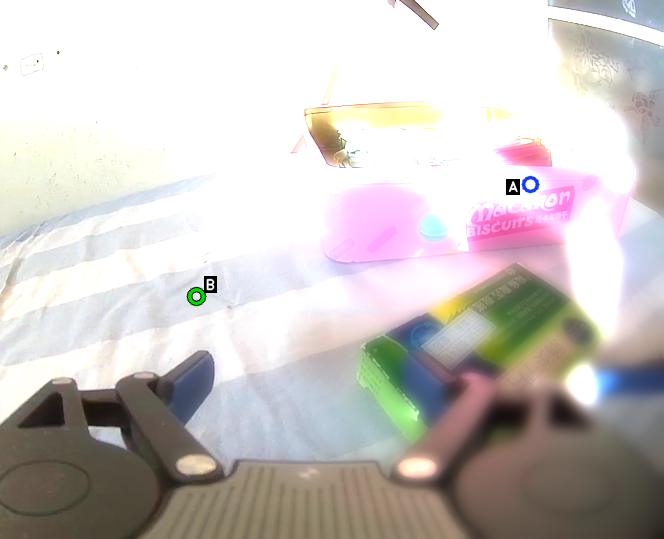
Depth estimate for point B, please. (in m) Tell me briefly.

0.252 m.

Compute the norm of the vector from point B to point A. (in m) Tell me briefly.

Around 0.261 m.

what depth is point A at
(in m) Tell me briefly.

0.253 m.

